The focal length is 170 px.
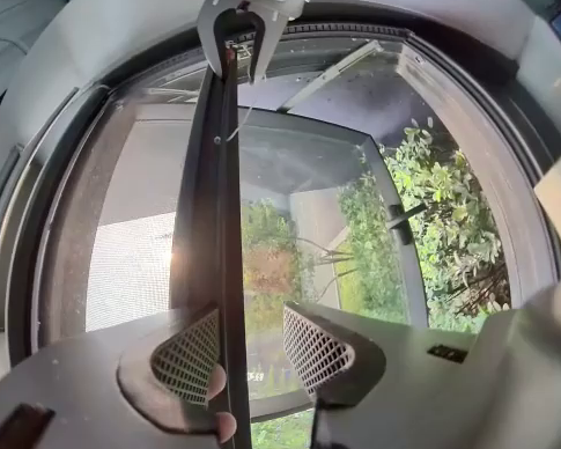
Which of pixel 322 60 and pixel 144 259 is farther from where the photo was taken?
pixel 322 60

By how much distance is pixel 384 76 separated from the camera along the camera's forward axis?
0.431m

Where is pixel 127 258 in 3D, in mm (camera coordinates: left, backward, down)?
(267, -241, 65)

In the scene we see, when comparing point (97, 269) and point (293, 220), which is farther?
point (293, 220)

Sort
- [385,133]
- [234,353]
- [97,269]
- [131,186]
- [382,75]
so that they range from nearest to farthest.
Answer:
[234,353] → [97,269] → [131,186] → [382,75] → [385,133]

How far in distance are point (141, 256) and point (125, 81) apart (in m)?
0.413

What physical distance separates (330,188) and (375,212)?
0.536ft

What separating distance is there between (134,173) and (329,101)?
0.613 m

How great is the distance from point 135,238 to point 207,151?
259 mm

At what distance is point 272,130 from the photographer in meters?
0.478

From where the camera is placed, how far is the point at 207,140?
0.129m

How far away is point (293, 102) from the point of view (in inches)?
16.85

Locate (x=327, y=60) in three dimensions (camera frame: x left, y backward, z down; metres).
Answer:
(-0.131, -0.335, -0.402)

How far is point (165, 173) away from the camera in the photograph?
1.065 ft

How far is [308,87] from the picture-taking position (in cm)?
38.7

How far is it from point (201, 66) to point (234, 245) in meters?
0.428

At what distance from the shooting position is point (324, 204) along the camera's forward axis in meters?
0.451

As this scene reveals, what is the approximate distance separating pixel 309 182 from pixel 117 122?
1.671 ft

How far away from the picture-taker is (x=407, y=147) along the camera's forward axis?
1.709 ft

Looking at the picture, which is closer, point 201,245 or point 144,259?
point 201,245

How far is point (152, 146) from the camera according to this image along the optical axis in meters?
0.333

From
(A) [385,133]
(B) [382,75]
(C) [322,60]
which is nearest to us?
(C) [322,60]

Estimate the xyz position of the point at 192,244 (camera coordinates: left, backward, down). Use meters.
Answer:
(0.057, -0.105, 0.014)
